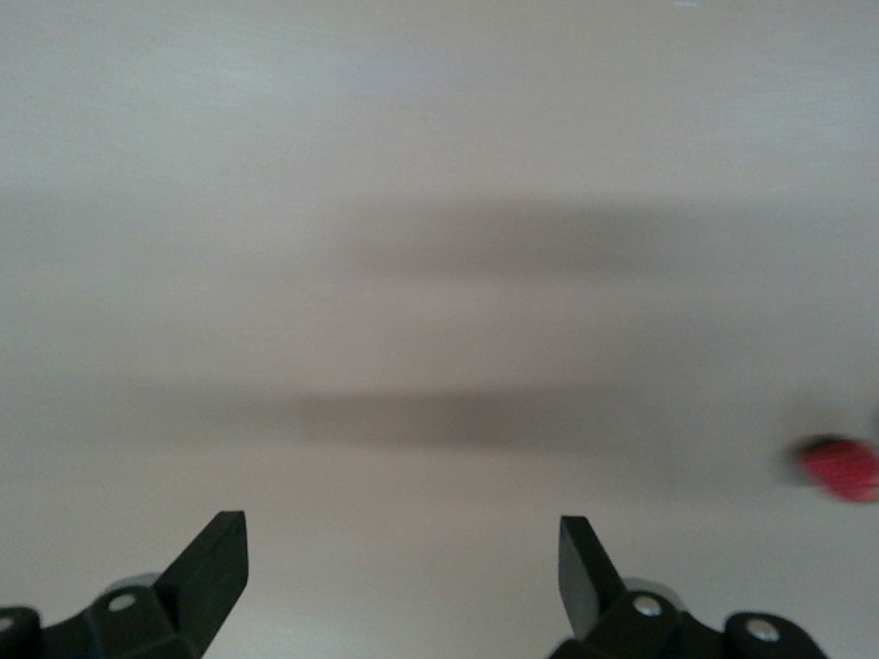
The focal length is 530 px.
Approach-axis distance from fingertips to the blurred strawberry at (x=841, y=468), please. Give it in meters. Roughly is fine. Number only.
0.09

